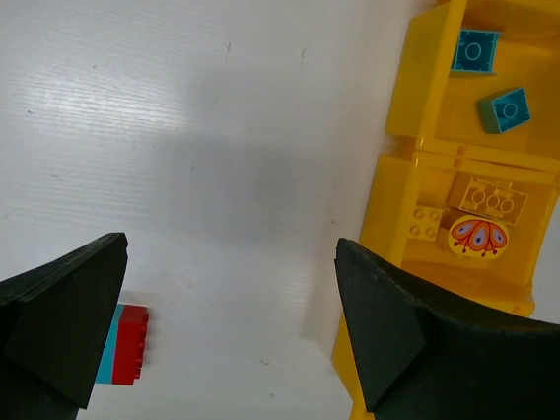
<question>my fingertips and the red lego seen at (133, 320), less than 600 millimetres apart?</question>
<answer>Yes</answer>
